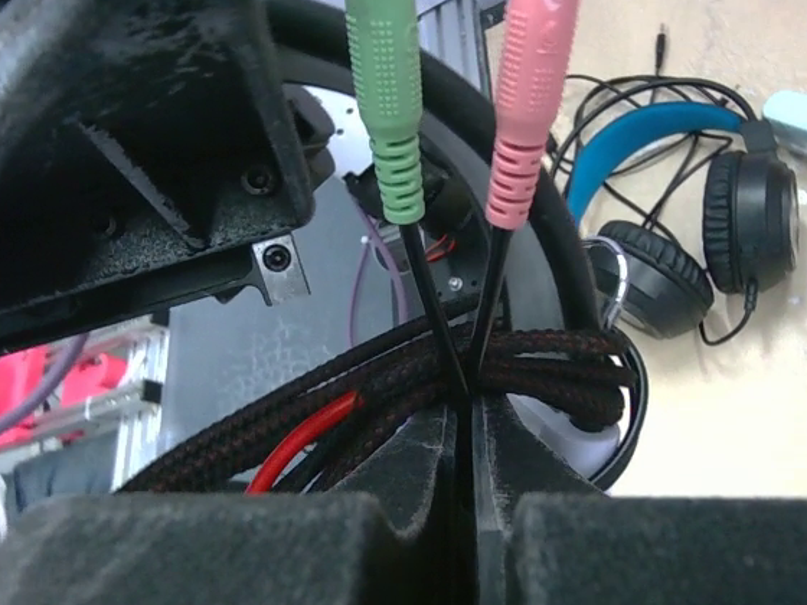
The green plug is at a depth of 8.1 cm.
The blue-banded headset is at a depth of 40.4 cm.
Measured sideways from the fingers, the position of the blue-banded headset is 18.2 cm to the right.
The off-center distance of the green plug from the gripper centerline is 1.0 cm to the left.
